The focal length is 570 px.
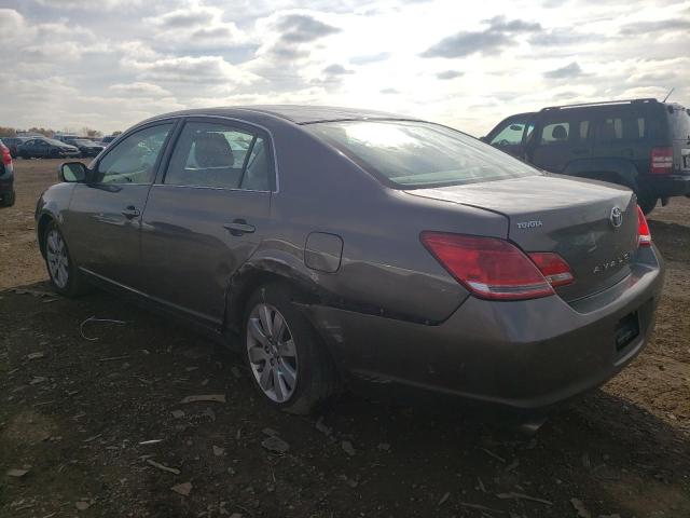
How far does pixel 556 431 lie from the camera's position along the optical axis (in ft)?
9.30

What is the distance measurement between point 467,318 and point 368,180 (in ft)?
2.67

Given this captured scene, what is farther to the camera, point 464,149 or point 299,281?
point 464,149

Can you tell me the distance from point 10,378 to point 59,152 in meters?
40.5

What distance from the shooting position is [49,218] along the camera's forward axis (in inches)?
202

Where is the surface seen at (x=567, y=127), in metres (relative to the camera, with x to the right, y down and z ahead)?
(3.49, -2.05, 8.92)

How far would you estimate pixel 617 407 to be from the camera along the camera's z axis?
305cm

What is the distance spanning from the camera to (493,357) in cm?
215

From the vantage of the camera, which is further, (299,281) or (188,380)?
(188,380)

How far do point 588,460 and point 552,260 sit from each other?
102 cm

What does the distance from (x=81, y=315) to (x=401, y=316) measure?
3.31 meters

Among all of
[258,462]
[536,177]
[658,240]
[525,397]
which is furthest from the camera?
[658,240]

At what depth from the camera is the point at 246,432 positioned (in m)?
2.89

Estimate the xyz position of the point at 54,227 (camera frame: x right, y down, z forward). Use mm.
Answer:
(-2599, -284, 5098)

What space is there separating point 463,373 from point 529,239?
59 centimetres

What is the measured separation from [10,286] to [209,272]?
3.34 m

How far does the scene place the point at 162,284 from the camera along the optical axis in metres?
3.71

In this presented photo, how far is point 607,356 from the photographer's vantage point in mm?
2404

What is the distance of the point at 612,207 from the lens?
8.48 ft

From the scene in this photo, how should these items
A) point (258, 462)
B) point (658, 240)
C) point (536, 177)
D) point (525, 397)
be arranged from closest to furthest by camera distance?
1. point (525, 397)
2. point (258, 462)
3. point (536, 177)
4. point (658, 240)

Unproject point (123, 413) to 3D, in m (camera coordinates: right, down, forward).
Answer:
(-1.19, 0.83, 3.07)

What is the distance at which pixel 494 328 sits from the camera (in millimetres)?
2125
